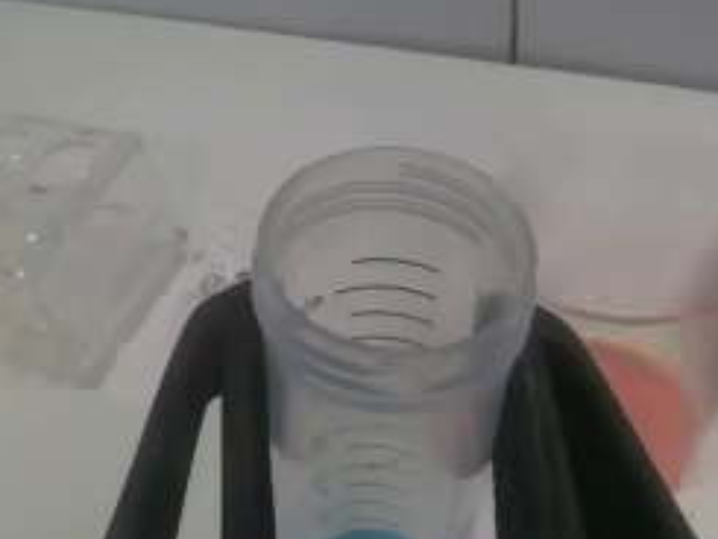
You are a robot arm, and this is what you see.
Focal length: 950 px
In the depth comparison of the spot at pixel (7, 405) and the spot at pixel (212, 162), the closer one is the spot at pixel (7, 405).
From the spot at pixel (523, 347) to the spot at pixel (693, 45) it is 41 cm.
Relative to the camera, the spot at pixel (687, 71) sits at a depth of 49 cm.
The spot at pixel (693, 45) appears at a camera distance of 48 cm.
